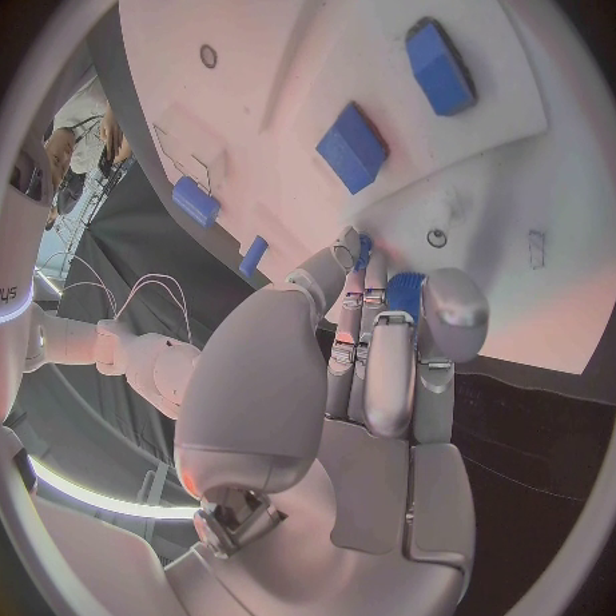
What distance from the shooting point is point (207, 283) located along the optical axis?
3.449ft

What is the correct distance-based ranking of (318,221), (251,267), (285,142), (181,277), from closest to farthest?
1. (285,142)
2. (318,221)
3. (251,267)
4. (181,277)

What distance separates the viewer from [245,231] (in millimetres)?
230

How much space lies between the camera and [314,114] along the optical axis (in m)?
0.063

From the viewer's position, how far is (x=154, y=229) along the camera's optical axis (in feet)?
2.986

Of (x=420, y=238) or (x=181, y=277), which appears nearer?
(x=420, y=238)

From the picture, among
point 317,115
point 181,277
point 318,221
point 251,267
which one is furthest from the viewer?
point 181,277

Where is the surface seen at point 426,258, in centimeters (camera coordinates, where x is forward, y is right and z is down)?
(9.6, 7.2, -2.5)

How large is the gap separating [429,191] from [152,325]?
1344 mm

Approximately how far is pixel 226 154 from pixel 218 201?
0.314 feet

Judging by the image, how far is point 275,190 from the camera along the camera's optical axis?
0.129m

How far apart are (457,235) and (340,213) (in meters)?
0.070

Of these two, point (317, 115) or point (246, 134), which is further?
point (246, 134)

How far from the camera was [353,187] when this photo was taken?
0.062 metres

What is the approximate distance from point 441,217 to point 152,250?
144.6 cm

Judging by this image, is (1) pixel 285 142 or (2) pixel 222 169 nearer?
(1) pixel 285 142

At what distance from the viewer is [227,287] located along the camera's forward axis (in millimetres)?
1079

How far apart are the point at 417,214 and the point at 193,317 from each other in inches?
49.95

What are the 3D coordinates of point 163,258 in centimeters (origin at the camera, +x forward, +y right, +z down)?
(95.4, -93.3, -26.1)

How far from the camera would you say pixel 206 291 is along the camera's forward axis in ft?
3.465

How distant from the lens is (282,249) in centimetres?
18.5

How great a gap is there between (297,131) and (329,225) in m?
0.060

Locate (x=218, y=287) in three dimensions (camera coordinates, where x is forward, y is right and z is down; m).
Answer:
(1.067, -0.562, -0.103)
